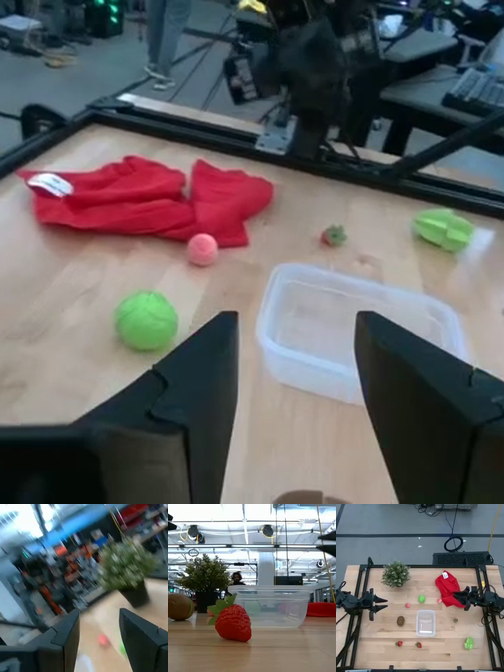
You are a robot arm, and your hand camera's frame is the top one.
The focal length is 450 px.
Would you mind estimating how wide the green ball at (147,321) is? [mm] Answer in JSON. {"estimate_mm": 53}
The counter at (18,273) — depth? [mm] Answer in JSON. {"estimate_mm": 436}
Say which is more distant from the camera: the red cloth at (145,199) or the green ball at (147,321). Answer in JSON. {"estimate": "red cloth"}
